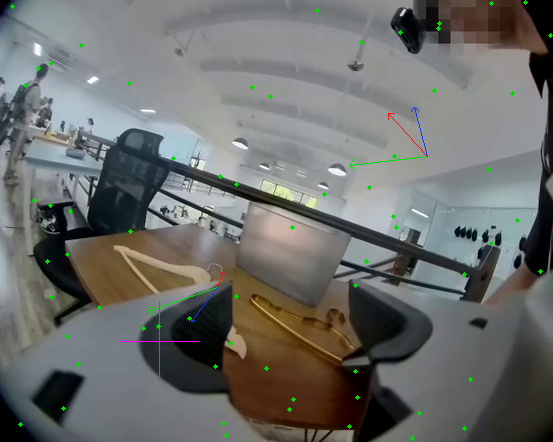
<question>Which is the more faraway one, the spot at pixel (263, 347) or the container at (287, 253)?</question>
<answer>The container at (287, 253)</answer>
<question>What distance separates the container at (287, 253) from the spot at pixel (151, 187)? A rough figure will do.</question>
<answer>0.91m</answer>
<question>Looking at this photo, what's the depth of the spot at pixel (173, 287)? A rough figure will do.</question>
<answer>0.33m</answer>
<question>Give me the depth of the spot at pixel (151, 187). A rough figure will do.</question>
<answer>0.79m</answer>
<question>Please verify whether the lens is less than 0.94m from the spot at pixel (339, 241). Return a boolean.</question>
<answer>True</answer>
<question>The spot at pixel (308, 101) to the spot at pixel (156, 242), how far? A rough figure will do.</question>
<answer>4.41m</answer>
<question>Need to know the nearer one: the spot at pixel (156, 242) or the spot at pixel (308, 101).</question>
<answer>The spot at pixel (156, 242)</answer>
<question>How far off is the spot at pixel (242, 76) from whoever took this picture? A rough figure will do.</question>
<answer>2.95m</answer>
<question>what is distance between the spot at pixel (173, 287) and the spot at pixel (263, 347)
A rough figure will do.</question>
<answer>0.25m</answer>
